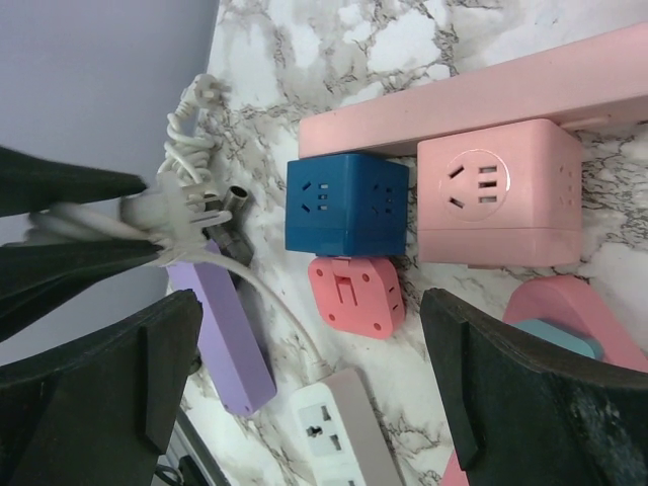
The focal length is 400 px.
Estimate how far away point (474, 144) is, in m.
0.172
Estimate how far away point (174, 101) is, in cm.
50.0
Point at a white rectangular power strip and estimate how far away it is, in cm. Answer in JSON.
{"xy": [342, 439], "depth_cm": 26.9}
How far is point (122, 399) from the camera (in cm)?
9.0
